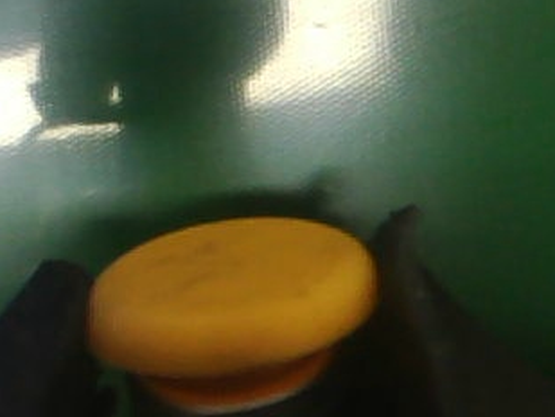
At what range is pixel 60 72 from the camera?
14.4 centimetres

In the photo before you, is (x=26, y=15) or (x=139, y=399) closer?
(x=139, y=399)

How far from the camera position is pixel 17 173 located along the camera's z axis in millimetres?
147

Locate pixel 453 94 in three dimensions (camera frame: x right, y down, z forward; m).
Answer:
(0.030, -0.020, 0.152)

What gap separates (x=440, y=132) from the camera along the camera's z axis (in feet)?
0.501

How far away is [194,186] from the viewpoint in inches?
5.89

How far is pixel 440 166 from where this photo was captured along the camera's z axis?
154 millimetres

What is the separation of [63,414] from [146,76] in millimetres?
62

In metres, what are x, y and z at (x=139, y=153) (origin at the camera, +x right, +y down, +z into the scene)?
(-0.023, -0.009, 0.148)

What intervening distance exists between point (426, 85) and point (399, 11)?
0.53 inches

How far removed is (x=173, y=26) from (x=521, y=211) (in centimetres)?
6.8

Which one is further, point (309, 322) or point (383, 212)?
point (383, 212)

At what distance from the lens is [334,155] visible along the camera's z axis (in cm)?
15.1

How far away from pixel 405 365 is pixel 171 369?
2.7cm

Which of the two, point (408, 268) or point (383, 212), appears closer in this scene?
point (408, 268)

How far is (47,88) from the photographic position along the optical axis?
144mm

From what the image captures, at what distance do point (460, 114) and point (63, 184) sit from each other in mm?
69

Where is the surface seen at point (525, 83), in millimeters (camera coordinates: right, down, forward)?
(43, -22, 153)

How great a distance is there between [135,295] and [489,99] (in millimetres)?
74

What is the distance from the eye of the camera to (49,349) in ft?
0.321

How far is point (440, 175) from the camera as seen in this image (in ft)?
0.506
